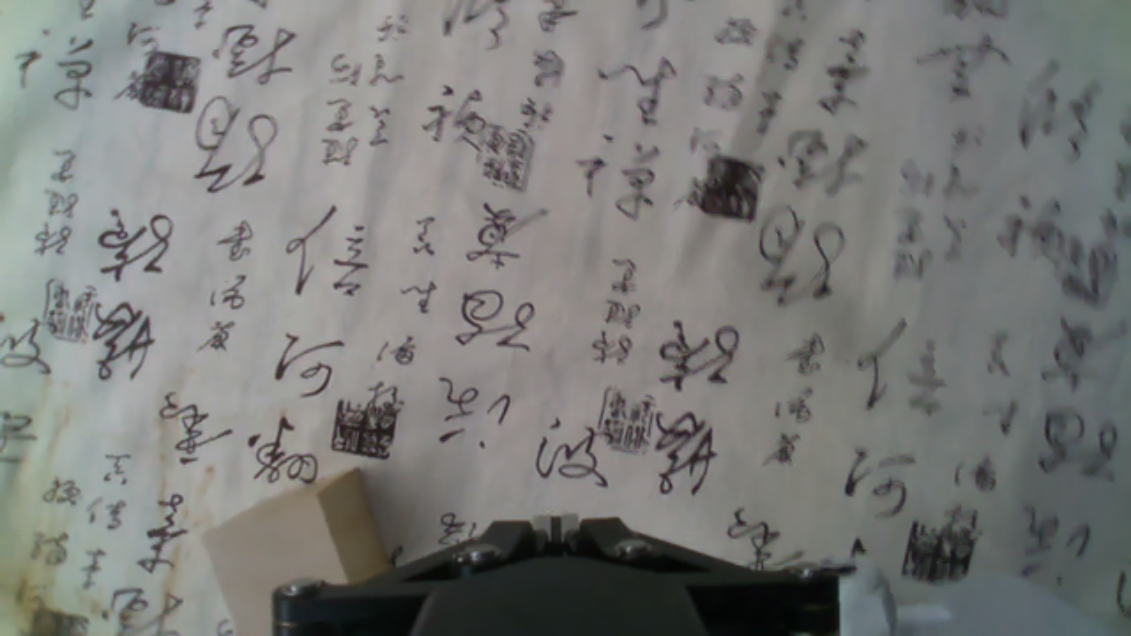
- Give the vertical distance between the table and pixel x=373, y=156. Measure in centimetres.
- Approximately 0.0 cm.
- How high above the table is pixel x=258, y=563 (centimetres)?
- Approximately 5.5 cm.
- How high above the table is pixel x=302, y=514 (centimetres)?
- Approximately 5.5 cm.
